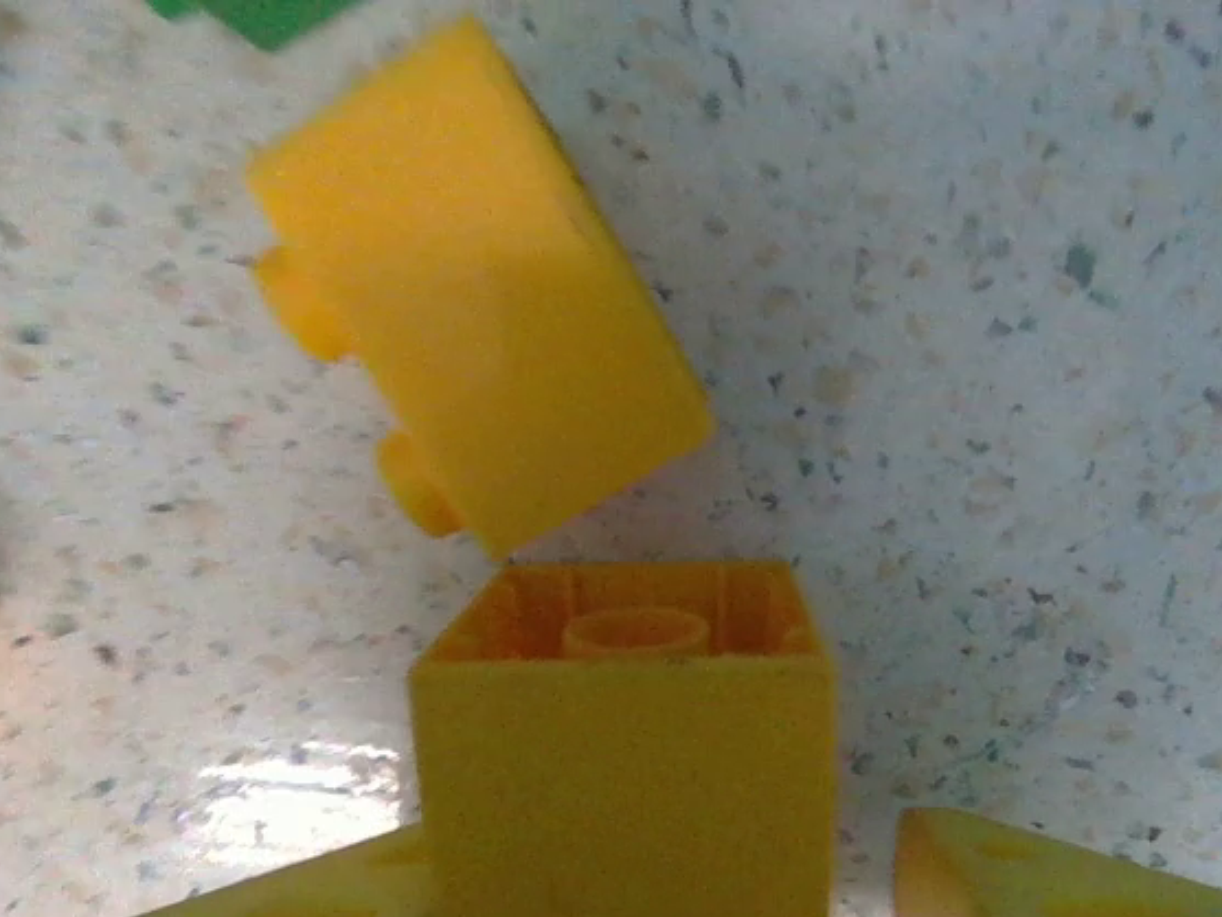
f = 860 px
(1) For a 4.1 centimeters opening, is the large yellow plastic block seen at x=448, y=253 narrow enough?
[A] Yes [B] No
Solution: A
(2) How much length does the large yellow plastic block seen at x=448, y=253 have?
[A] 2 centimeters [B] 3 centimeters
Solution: B
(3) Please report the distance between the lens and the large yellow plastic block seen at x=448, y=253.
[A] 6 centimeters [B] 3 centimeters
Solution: A
